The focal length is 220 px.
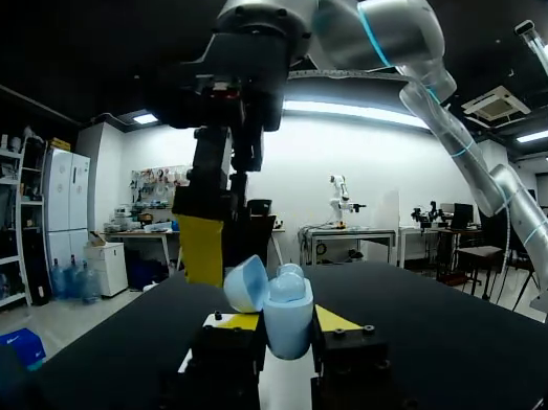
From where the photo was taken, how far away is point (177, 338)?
0.803 feet

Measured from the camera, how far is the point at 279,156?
3169 mm

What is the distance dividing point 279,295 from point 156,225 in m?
2.993

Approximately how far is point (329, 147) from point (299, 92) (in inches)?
37.43

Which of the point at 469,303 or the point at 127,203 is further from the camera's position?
the point at 127,203

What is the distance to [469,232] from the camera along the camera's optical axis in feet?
6.066

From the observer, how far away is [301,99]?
2.753 m

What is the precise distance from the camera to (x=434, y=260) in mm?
2900

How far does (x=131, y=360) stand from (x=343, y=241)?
3067 millimetres

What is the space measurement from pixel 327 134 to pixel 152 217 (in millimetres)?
2971

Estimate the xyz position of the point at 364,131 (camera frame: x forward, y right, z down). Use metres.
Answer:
(3.212, 1.417, -1.218)

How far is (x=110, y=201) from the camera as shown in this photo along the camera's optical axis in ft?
9.505

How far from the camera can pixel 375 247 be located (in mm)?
2837

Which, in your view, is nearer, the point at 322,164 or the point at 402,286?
the point at 402,286

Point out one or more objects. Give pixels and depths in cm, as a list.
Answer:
- case (287, 315): 8.5 cm

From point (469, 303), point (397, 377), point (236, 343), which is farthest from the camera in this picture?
point (469, 303)

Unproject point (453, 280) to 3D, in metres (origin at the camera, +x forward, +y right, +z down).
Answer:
(2.224, 2.522, 1.025)

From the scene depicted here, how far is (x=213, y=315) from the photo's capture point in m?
0.312
